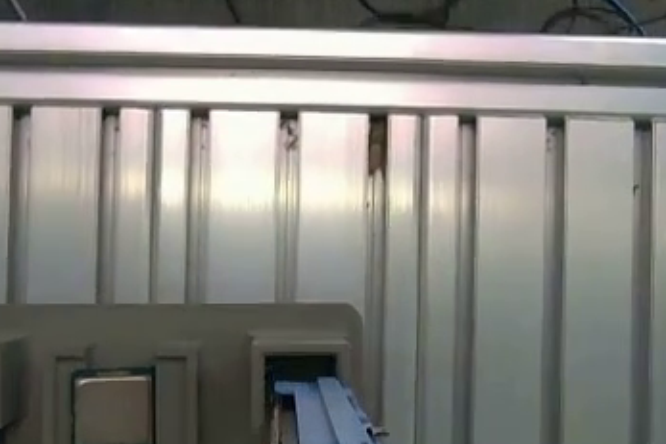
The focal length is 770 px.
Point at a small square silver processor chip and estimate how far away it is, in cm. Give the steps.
Position in the image: (112, 402)
Opposite edges: (73, 413), (152, 413)
Size in the image = 152 − 73 = 79 px
Physical size ≈ 3.2 cm
Distance from the camera = focal length × physical size ÷ size in the image = 770 × 3.2 ÷ 79 = 31.2 cm
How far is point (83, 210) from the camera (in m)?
0.341
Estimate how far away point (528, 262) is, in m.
0.342
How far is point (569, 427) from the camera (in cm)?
34.0
